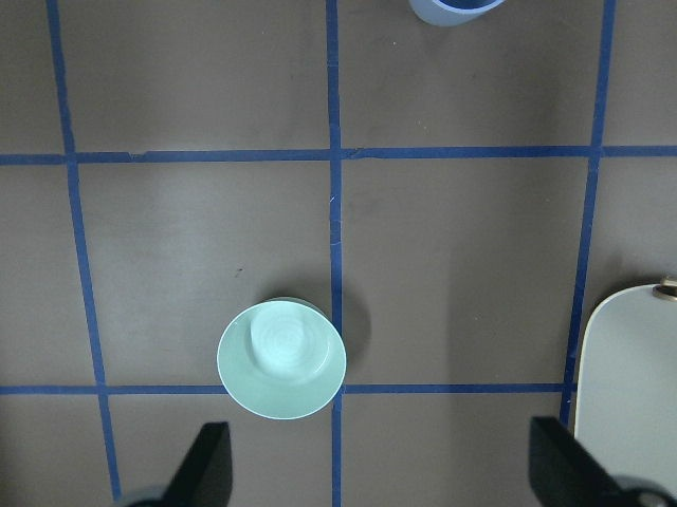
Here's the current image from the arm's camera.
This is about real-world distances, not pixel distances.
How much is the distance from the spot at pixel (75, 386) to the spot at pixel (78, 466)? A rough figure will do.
98 millimetres

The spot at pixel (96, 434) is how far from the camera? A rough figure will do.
528 millimetres

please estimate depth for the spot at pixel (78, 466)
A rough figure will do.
537 millimetres

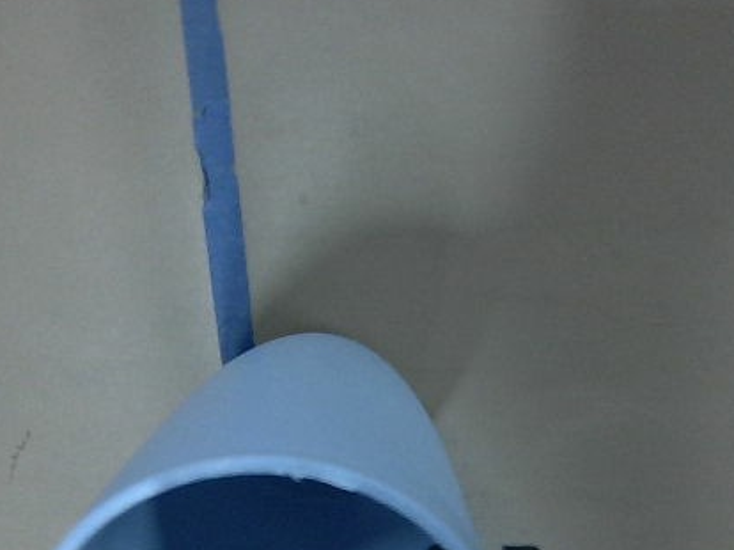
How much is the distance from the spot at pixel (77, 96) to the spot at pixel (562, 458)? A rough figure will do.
166 millimetres

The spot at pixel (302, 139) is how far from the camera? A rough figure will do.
220 millimetres

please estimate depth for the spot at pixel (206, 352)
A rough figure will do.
236 millimetres

